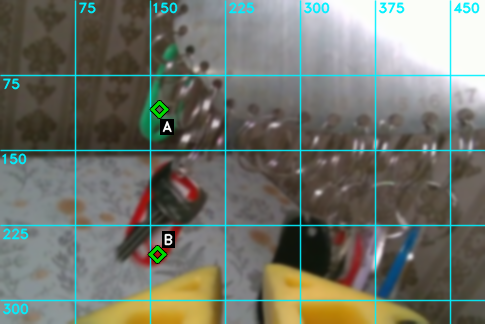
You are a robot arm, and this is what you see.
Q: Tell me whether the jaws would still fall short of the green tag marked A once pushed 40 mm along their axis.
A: Yes.
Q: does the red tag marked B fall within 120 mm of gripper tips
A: Yes.
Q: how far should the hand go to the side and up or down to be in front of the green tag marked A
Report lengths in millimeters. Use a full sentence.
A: For a straight-on approach to the green tag marked A, shift the end effector 34 mm left and 18 mm up.
